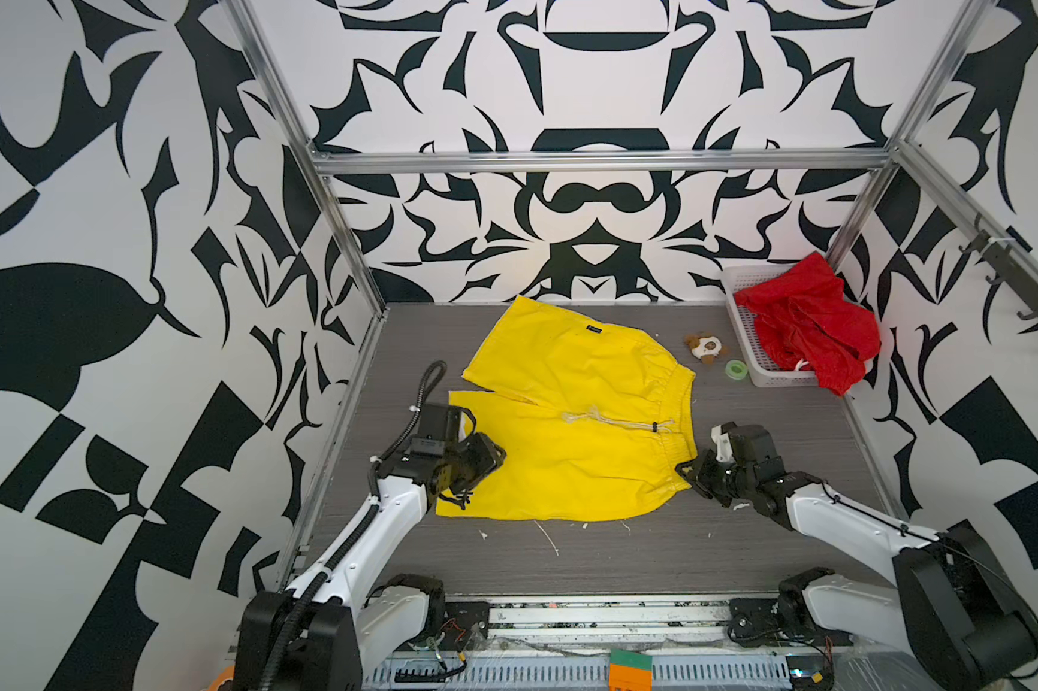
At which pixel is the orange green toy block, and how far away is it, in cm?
(629, 672), 71.3 cm
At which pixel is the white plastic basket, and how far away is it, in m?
(739, 278), 1.199 m
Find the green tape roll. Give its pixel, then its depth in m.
(737, 369), 1.098 m
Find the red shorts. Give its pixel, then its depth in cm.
(803, 314), 106.8 cm
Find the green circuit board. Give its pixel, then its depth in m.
(811, 674), 0.721 m
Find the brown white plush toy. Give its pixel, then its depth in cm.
(706, 348), 110.9 cm
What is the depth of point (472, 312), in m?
1.250
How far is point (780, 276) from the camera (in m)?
1.202
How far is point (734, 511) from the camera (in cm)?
88.7
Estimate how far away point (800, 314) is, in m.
1.089
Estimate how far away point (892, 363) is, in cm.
96.8
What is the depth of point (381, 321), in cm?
125.3
